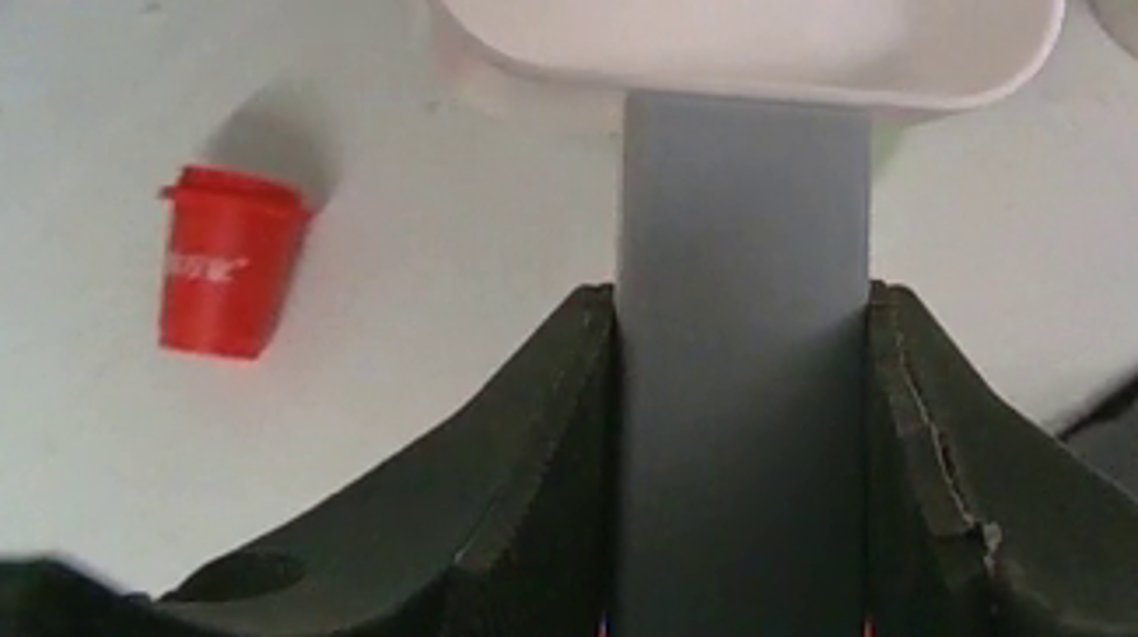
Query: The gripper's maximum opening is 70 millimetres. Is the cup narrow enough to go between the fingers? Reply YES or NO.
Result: YES
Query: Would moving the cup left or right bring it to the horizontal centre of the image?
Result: Right
